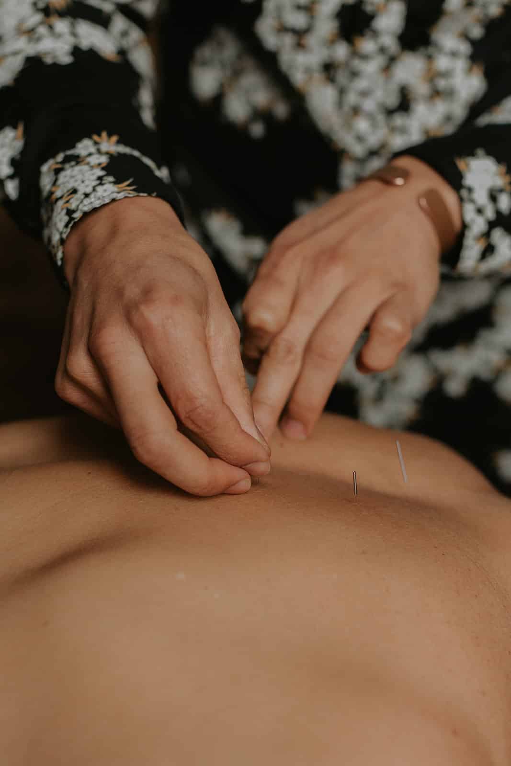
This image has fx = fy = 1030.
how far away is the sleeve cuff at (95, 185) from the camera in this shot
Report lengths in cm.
53.9 cm

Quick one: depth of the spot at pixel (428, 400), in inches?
27.4 in

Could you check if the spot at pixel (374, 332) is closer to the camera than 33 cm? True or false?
false

